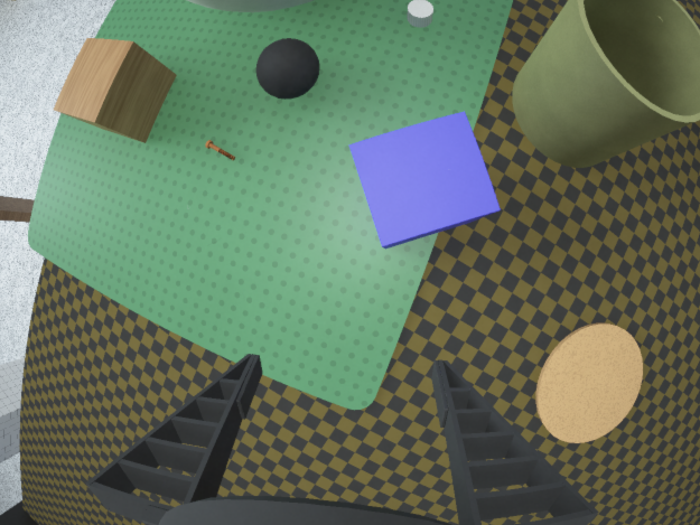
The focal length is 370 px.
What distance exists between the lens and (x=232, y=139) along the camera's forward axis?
23.1cm

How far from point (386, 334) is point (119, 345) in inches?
8.33

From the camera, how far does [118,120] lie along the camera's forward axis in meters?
0.202

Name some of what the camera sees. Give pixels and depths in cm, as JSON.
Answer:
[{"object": "bolt", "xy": [220, 150], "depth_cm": 22.7}, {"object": "mug", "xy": [589, 92], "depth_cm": 12.6}, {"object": "coaster", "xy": [589, 383], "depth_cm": 20.3}, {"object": "cube", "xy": [115, 87], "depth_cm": 18.6}, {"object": "ball", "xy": [288, 68], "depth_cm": 18.8}, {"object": "cap", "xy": [420, 12], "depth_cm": 20.1}]

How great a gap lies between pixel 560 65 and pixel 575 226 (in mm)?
111

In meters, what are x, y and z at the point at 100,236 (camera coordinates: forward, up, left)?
(0.247, 0.022, 0.201)

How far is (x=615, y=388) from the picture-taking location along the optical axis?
0.200m

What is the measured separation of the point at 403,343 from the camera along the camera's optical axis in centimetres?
22.2

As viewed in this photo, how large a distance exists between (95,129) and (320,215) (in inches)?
8.60

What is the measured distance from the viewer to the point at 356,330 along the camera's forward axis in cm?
22.4

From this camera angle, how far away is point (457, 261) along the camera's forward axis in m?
0.216

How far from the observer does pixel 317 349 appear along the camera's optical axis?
0.227m

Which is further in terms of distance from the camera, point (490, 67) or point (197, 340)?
point (197, 340)

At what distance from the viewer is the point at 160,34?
238 mm

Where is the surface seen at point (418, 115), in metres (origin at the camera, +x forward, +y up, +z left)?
(0.216, 0.093, -0.042)

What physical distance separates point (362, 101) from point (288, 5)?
8.0 centimetres
